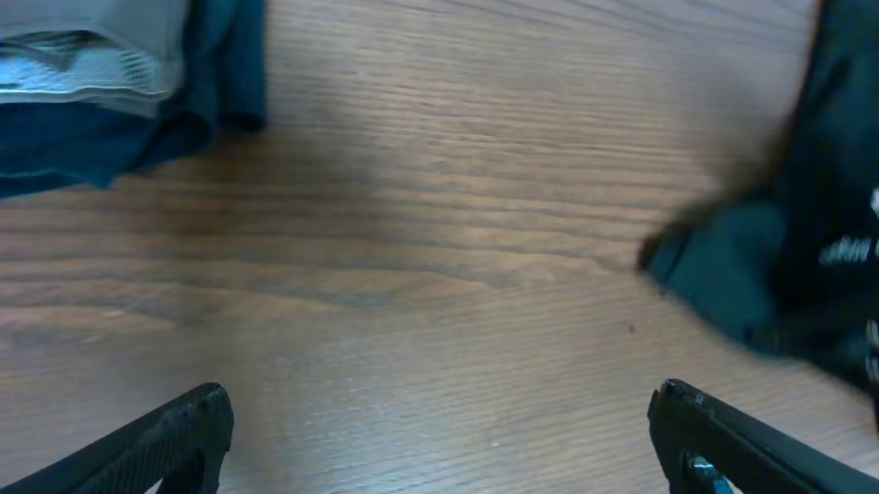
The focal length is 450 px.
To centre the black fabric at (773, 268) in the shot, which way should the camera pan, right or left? right
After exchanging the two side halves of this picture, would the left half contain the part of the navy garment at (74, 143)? no
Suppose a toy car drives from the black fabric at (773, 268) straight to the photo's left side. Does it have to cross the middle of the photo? yes
